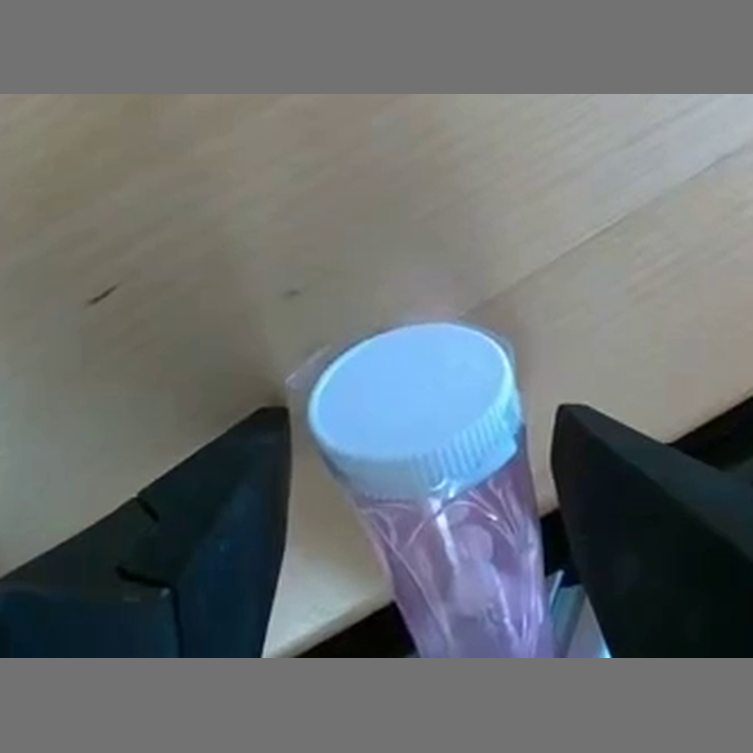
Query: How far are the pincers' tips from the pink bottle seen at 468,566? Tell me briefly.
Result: My estimate: 2 cm.
